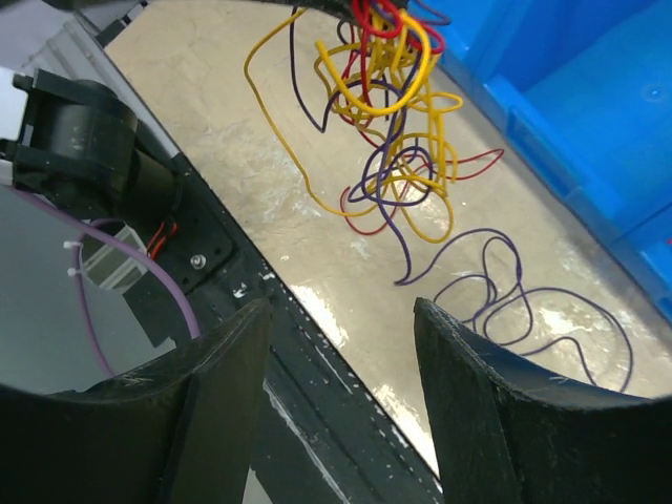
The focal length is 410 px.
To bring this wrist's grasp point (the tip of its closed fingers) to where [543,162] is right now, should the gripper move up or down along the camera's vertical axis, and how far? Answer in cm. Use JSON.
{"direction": "up", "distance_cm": 8.6}

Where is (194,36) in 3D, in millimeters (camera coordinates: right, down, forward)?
(-165, -244, 450)

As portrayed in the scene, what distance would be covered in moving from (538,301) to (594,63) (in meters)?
0.199

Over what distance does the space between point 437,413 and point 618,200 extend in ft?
0.720

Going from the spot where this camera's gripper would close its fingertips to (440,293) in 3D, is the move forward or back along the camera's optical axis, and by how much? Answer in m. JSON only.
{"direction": "forward", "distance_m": 0.175}

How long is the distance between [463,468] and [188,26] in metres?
0.518

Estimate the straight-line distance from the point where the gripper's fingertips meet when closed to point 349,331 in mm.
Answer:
191

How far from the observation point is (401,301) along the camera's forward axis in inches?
13.04

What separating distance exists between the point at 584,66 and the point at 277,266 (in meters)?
0.302

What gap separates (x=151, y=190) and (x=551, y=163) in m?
0.315

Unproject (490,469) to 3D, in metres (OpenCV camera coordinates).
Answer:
(0.025, 0.036, 0.069)

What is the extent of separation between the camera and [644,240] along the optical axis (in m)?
0.244

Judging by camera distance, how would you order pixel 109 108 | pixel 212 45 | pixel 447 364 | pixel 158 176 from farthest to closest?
1. pixel 212 45
2. pixel 158 176
3. pixel 109 108
4. pixel 447 364

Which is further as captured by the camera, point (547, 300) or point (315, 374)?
point (315, 374)

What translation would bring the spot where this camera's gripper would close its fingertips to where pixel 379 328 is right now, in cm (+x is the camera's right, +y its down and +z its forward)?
(2.9, 3.8, 18.1)

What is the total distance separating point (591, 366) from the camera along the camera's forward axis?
28.7 centimetres

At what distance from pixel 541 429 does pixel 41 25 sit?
2.149 feet

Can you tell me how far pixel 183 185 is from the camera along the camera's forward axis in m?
0.393

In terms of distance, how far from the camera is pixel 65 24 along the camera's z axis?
50.1 cm

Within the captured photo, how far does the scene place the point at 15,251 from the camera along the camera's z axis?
1.441 ft

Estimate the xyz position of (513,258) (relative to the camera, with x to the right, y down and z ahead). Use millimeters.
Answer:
(130, 0, 316)

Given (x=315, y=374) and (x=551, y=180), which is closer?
(x=551, y=180)

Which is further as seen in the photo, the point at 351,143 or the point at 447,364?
the point at 351,143

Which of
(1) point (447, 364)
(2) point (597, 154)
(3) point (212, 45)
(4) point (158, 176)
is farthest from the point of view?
(3) point (212, 45)

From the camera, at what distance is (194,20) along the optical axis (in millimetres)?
455

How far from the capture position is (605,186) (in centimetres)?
25.9

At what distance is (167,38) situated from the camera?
459mm
